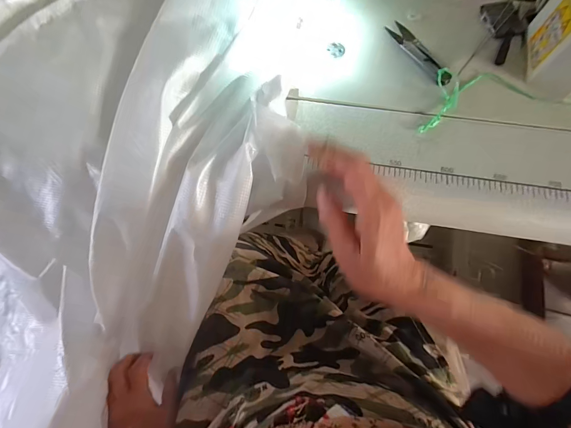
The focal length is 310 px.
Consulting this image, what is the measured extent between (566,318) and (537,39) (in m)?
0.779

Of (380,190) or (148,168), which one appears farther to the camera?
(148,168)

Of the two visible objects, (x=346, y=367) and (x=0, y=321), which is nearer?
(x=346, y=367)

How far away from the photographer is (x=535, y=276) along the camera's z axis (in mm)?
763

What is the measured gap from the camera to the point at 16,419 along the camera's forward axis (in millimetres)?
405

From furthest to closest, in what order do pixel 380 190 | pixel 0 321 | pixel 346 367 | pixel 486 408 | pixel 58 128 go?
1. pixel 0 321
2. pixel 346 367
3. pixel 58 128
4. pixel 486 408
5. pixel 380 190

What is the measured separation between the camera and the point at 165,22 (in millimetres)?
317

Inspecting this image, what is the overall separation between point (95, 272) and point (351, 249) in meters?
0.261

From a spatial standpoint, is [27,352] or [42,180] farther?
[27,352]

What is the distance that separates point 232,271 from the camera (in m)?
0.465

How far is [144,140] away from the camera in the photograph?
29.5cm

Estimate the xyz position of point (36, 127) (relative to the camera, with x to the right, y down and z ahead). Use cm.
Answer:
(-25.1, -8.8, 30.9)

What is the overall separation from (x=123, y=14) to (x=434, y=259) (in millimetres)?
896

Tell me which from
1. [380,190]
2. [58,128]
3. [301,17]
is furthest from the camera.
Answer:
[301,17]

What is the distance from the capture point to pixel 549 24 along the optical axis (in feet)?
0.995

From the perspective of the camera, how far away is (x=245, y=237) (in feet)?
1.812

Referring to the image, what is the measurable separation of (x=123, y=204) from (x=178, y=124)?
95mm

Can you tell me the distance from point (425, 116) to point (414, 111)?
0.012 meters

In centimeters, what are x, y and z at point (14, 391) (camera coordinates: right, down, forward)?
(-37.3, 24.4, 42.1)

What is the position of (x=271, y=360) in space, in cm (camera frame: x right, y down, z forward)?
(-1.8, 19.2, 40.0)

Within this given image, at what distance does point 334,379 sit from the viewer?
0.348 m

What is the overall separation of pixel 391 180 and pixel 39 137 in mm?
355

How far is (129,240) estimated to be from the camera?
31.1 centimetres
